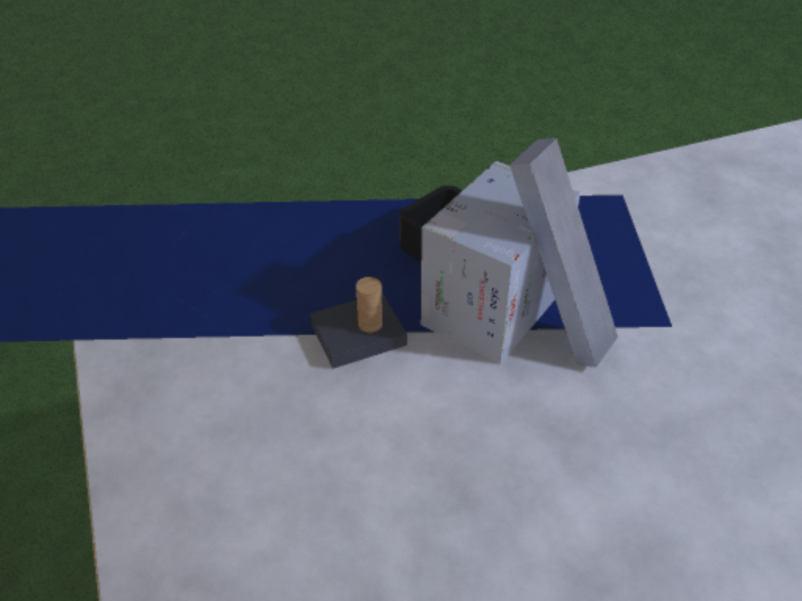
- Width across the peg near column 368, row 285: 22 mm
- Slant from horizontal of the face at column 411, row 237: 89 degrees
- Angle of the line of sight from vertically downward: 47 degrees
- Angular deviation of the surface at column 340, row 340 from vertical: 90 degrees
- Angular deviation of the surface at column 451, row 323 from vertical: 0 degrees
